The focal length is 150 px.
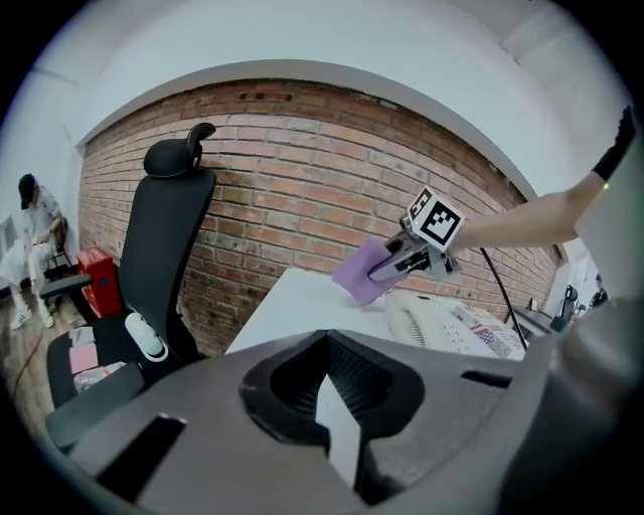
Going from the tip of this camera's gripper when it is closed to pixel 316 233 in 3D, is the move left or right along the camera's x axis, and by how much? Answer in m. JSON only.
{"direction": "left", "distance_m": 0.031}

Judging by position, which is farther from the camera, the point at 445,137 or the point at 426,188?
the point at 445,137

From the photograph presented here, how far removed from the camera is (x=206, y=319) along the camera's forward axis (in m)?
0.600

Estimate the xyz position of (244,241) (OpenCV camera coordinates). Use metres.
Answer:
(-0.290, -0.052, 0.519)

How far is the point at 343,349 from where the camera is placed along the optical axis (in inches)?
3.14

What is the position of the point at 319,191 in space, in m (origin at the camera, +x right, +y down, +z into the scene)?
(-0.012, -0.216, 0.486)

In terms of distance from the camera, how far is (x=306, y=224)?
51.0 cm

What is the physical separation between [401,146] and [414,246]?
0.463 meters

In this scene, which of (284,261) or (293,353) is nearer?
(293,353)

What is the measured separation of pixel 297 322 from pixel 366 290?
0.156 meters

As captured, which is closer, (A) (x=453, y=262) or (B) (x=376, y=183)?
(A) (x=453, y=262)

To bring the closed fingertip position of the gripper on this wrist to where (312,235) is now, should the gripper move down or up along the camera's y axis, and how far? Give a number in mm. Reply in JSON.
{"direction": "up", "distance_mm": 124}

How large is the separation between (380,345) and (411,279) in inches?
22.82

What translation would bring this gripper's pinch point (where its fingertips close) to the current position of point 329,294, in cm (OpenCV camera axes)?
(1.0, 5.2, 30.1)

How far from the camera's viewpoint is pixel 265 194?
485 mm

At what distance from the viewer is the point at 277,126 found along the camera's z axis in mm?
429

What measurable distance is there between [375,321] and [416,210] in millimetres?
249

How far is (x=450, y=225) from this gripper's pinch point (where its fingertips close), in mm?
221

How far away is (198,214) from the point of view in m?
0.265

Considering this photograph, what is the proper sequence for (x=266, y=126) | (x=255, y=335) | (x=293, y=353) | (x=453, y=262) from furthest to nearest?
(x=266, y=126) → (x=453, y=262) → (x=255, y=335) → (x=293, y=353)

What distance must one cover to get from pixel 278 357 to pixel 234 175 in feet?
1.982

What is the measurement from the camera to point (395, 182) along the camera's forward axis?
1.573 feet

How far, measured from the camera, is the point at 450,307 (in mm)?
476

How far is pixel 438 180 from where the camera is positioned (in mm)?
475

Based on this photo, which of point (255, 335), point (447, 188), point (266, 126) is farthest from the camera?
point (447, 188)

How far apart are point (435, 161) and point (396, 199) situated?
0.246 meters

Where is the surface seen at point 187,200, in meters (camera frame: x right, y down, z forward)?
(-0.317, -0.130, 0.275)
